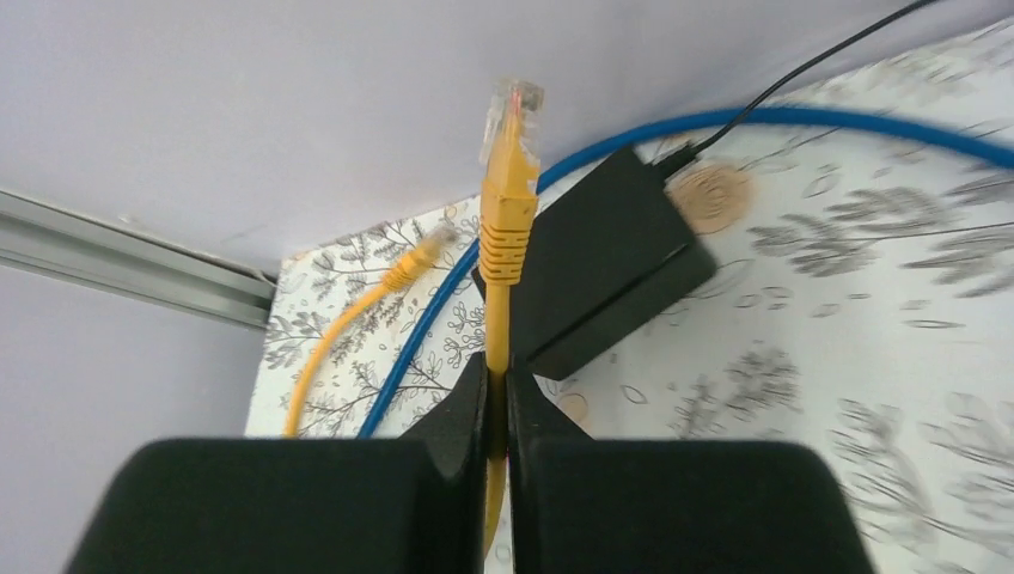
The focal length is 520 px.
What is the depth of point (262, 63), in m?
0.17
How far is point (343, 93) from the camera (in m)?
0.19
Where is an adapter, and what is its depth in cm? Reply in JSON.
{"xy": [617, 257], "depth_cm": 15.9}
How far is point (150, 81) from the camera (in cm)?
18.3
